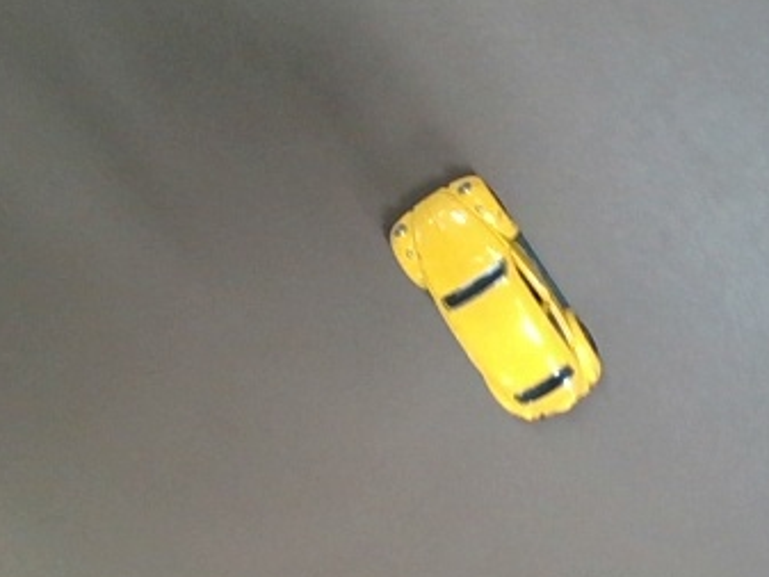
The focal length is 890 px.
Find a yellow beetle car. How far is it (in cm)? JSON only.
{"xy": [464, 252], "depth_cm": 32.7}
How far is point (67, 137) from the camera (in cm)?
36.6
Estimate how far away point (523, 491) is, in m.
0.398
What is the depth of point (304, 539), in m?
0.408
